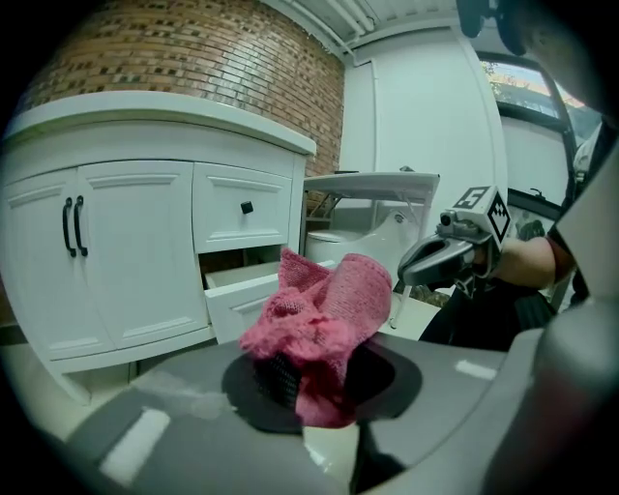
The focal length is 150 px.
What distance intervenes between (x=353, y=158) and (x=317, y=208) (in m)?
0.697

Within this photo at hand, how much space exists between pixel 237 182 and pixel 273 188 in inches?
4.43

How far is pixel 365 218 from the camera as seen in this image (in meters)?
1.216

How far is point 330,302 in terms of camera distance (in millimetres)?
77

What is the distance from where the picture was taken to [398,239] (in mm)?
646

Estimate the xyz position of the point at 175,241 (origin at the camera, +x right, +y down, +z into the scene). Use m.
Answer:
(-0.319, -0.024, 0.268)

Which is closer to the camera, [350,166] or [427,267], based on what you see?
[427,267]

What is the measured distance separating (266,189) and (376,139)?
1.241m

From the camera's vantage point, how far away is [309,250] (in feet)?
2.912

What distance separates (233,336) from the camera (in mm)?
206

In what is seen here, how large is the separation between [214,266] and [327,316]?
2.856 ft

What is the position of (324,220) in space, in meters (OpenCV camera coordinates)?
(0.103, -0.255, 1.205)

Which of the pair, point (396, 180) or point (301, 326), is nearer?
point (301, 326)

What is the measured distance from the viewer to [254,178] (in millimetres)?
373

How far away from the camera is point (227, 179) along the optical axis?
1.057 ft

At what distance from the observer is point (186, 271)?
0.298 meters

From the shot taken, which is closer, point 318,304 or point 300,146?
point 318,304

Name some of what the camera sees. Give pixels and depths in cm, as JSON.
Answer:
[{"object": "cloth", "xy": [324, 319], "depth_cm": 6.8}]
